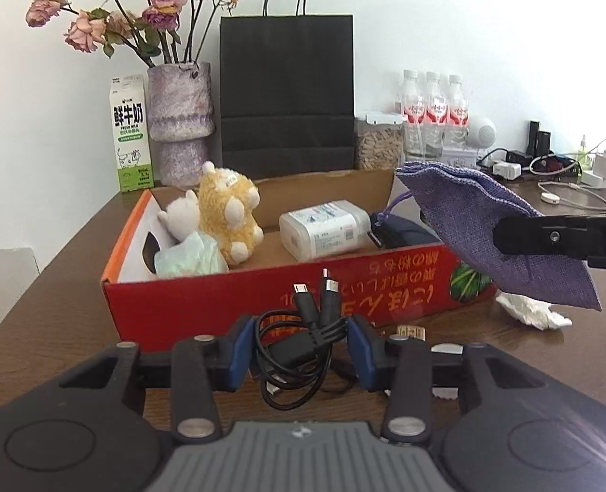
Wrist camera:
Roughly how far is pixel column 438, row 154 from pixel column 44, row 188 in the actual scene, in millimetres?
About 927 millimetres apart.
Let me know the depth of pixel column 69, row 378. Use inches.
2.8 inches.
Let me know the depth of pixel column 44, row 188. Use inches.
About 28.7 inches from the camera.
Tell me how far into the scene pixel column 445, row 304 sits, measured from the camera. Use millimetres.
I'd estimate 293 millimetres.
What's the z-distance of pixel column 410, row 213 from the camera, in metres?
About 0.445 metres.
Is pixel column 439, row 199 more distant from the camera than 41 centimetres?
No
